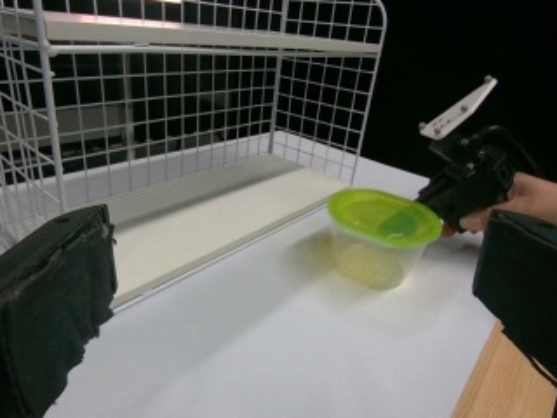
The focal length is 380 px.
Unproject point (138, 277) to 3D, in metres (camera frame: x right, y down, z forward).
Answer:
(-0.115, 0.056, 0.304)

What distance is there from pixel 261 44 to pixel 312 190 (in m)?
0.243

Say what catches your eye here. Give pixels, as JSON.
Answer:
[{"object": "white two-tier wire rack", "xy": [152, 105]}, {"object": "lime-green lid", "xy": [383, 229]}]

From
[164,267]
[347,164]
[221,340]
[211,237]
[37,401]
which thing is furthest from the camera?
[347,164]

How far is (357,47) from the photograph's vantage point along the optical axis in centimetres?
42.3

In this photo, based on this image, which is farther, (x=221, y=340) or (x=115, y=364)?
(x=221, y=340)

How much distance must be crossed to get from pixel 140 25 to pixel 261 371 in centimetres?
23.4

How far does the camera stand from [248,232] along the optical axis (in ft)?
1.290

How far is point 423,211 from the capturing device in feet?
1.271

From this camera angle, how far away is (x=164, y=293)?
31.1 centimetres

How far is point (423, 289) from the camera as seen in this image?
0.365 meters

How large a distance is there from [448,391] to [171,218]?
0.950ft

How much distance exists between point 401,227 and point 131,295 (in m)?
0.267

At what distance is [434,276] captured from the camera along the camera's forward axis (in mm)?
390

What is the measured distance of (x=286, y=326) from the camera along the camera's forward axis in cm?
29.7

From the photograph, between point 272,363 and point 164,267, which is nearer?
point 272,363

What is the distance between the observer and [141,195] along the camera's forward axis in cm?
43.3

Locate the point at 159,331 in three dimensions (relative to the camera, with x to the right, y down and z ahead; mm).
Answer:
(-88, 90, 273)
